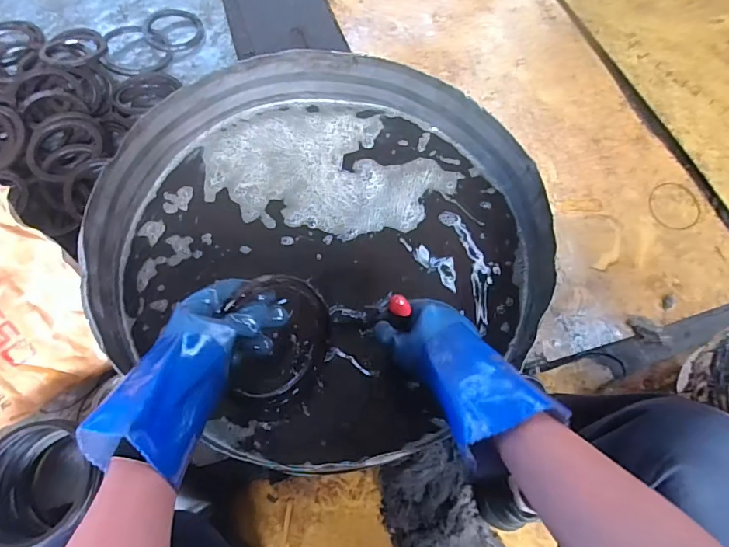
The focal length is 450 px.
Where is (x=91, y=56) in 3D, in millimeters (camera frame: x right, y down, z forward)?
(-608, -481, 949)

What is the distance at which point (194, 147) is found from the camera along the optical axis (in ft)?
2.119

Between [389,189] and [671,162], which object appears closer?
[389,189]

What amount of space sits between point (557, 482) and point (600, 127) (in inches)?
39.89

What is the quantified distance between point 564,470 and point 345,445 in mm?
254

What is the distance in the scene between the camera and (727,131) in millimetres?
1115

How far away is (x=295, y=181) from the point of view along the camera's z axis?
0.641m

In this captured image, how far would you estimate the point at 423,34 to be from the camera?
46.31 inches

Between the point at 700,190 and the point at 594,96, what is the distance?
32.4 cm

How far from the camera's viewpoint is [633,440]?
434 millimetres

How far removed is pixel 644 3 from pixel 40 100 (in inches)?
59.80

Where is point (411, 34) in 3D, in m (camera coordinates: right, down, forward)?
(0.119, -0.622, 1.176)

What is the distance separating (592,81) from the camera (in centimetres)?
116.3

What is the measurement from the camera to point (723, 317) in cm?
92.3

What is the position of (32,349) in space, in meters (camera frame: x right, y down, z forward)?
(-0.528, 0.120, 0.672)

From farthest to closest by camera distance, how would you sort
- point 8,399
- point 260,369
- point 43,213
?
point 43,213 > point 8,399 > point 260,369

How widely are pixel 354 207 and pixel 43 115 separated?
28.01 inches

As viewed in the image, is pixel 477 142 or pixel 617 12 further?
pixel 617 12

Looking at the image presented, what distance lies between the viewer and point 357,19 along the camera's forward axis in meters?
1.176

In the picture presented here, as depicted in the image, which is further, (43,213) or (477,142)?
(43,213)

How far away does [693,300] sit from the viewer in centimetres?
94.9

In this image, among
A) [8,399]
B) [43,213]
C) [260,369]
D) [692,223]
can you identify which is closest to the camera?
[260,369]

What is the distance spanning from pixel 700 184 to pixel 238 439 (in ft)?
3.701
